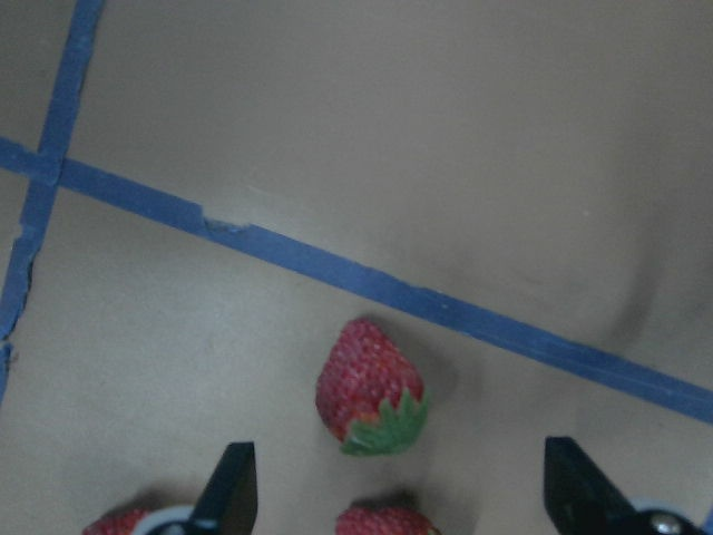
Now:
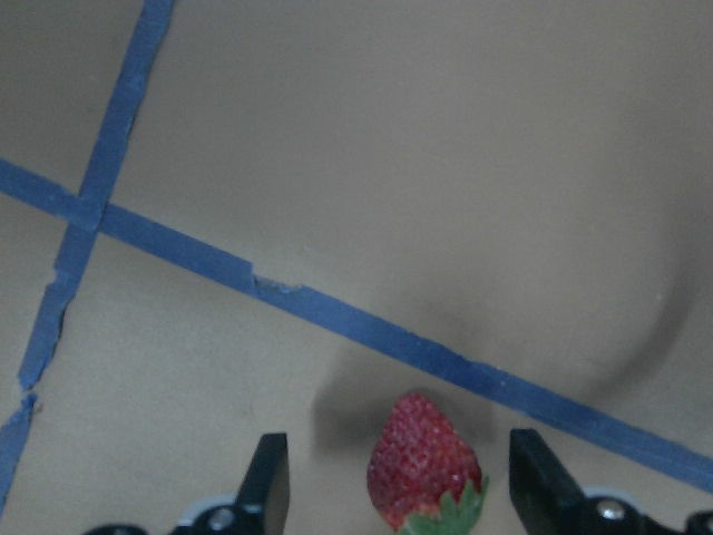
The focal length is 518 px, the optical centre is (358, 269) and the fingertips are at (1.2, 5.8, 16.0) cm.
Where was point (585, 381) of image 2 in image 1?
[523, 300]
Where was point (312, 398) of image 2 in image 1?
[266, 331]
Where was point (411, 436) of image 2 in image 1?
[353, 352]
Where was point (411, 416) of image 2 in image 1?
[354, 336]
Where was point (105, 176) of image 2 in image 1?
[60, 133]
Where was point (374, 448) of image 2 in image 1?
[322, 368]
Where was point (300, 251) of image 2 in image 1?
[247, 192]
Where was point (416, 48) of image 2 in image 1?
out of view
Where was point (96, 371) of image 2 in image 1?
[64, 319]
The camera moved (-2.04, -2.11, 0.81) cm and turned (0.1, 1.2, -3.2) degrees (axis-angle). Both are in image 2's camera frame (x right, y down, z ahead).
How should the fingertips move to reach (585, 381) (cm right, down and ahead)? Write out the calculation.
Match in image 1: (523, 300)
Lens distortion: small
Without the rotation = (523, 300) rotated by (-0.1, -1.2, 3.2) degrees = (509, 310)
Shift in x = 509 - 585 = -76 px
Pixels from centre = 509 - 358 = 151 px
Depth = (focal length * move right - pixels from centre * move ahead) / shift = (518 * (-2.04) - 151 * 0.81) / (-76) = (-1056.72 - 122.31) / (-76) = -1179.03 / (-76) = 15.5 cm
Right of the camera = (x - centre x) * depth / focal length = (585 - 358) * 15.5 / 518 = 6.8 cm
Down from the camera = (y - centre y) * depth / focal length = (381 - 269) * 15.5 / 518 = 3.4 cm
From the fingertips = (right, down, depth) - fingertips = (6.8, 3.4, 15.5) - (1.2, 5.8, 16.0) = (5.6, -2.4, -0.5) cm
Between the fingers? no
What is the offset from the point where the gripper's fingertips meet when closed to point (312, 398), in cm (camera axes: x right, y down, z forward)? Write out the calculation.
Match in image 1: (266, 331)
Lens distortion: small
Without the rotation = (266, 331) rotated by (-0.1, -1.2, 3.2) degrees = (251, 327)
Shift in y = 327 - 398 = -71 px
Pixels from centre = 327 - 269 = 58 px
Depth = (focal length * move down - pixels from centre * move ahead) / shift = (518 * (-2.11) - 58 * 0.81) / (-71) = (-1092.98 - 46.98) / (-71) = -1139.96 / (-71) = 16.1 cm
Right of the camera = (x - centre x) * depth / focal length = (312 - 358) * 16.1 / 518 = -1.4 cm
Down from the camera = (y - centre y) * depth / focal length = (398 - 269) * 16.1 / 518 = 4.0 cm
From the fingertips = (right, down, depth) - fingertips = (-1.4, 4.0, 16.1) - (1.2, 5.8, 16.0) = (-2.6, -1.8, 0.1) cm
Between the fingers? no
